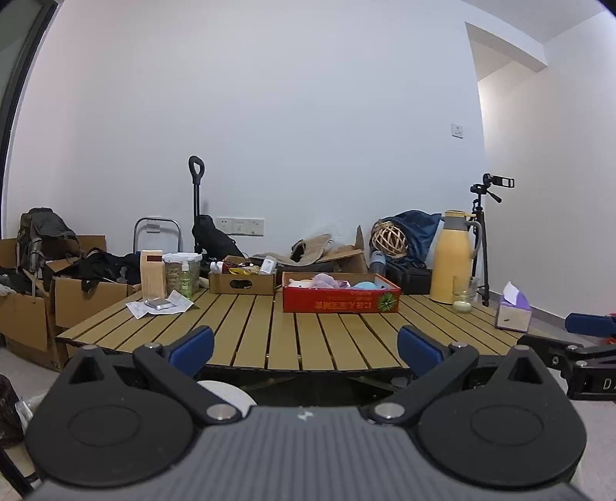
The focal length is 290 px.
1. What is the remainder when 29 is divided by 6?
Five
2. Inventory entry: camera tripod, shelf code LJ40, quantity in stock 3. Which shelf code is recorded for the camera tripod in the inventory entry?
The recorded shelf code is LJ40.
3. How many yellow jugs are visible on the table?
There is one yellow jug on the table.
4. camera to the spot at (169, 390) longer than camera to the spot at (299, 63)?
no
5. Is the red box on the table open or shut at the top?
Open at the top
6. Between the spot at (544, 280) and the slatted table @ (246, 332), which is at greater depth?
The spot at (544, 280), by depth.
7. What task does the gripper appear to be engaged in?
The gripper appears to be facing a table of assorted items without yet handling any of them.
